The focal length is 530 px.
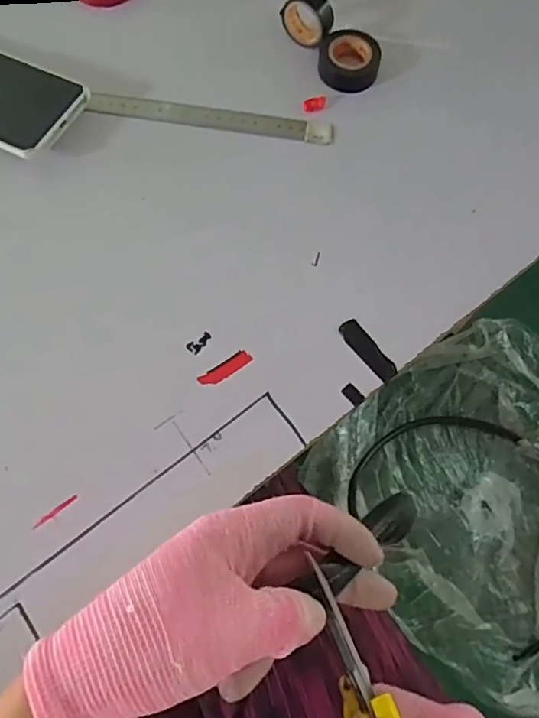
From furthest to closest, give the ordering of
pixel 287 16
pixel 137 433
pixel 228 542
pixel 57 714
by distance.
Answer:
pixel 287 16 > pixel 137 433 > pixel 228 542 > pixel 57 714

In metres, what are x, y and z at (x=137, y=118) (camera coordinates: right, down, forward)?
(-0.108, -0.197, 0.435)

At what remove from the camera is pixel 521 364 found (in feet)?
3.584

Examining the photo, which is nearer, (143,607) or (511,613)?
(143,607)

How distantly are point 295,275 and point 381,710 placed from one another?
10.72 inches

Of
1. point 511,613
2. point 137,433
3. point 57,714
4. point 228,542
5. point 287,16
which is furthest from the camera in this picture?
point 511,613

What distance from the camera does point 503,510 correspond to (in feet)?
3.075

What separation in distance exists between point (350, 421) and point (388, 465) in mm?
113

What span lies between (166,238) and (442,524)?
2.700 feet

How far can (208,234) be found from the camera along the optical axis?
40.6 cm

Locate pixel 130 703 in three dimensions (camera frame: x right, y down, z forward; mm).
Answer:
(-52, 129, 205)

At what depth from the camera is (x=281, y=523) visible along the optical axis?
0.821 ft

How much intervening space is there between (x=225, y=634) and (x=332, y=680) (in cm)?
20.4

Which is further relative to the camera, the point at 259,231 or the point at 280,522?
the point at 259,231

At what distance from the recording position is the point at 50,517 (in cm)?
33.5

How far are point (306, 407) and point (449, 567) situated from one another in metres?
0.774

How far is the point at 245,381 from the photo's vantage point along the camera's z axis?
36.1cm

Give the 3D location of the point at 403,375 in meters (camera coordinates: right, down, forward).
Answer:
(0.273, 0.033, 1.075)

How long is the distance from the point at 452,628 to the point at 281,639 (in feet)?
2.815

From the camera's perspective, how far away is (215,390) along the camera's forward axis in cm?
36.0

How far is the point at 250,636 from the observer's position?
21.3cm

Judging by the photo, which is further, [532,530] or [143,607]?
[532,530]

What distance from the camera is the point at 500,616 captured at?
0.944m
